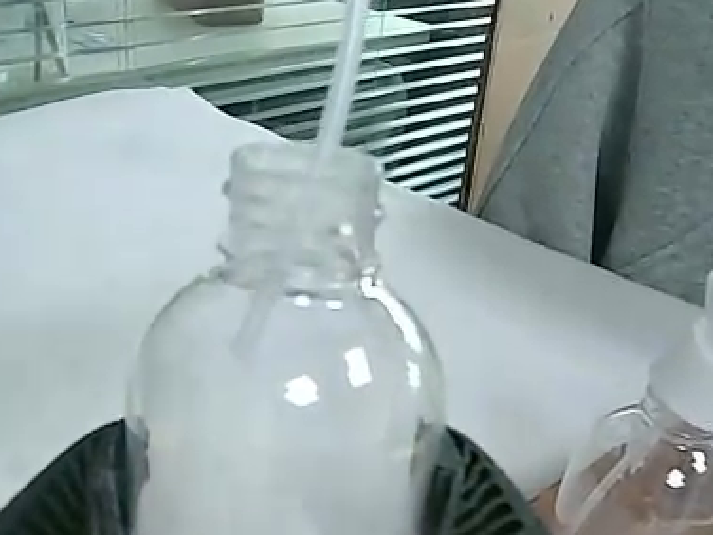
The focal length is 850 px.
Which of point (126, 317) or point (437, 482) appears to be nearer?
point (437, 482)

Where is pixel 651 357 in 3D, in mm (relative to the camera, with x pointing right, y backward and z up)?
(155, -464, -48)

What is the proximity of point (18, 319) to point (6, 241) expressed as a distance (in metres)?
0.087

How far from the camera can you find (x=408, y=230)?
57.1 cm

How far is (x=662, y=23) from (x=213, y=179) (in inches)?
11.71

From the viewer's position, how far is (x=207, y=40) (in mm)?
920

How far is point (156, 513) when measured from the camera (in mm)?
120

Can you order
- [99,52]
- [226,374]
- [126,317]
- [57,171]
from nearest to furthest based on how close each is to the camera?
[226,374], [126,317], [57,171], [99,52]

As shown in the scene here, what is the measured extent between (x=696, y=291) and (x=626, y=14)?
0.518ft

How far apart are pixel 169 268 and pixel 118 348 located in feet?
0.276

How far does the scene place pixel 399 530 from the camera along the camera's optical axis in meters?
0.122

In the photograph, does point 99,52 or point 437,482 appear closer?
point 437,482

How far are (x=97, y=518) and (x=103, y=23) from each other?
799 millimetres

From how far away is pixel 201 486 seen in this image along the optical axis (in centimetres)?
11.7

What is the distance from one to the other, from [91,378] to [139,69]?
0.554m

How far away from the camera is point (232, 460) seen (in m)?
0.115

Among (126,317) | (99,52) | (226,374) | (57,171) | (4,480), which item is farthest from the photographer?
(99,52)

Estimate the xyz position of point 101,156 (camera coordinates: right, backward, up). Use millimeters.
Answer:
(-185, -617, 81)

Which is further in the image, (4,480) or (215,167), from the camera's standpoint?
(215,167)

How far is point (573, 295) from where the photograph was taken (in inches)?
20.31

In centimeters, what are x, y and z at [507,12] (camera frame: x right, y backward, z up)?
(18.5, -110.9, 31.5)

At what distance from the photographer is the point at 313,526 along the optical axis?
11.8 cm

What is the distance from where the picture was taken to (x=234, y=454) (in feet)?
0.376
